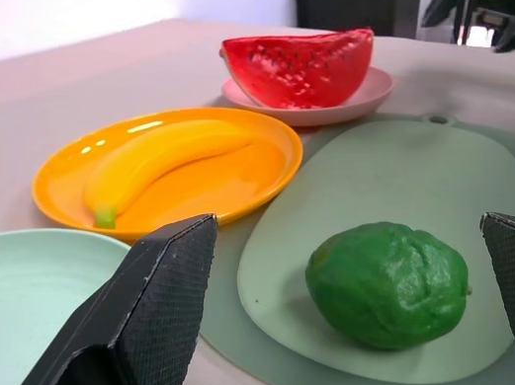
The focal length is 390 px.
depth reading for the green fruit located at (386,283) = 16 centimeters.
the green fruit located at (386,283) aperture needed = 7 centimeters.
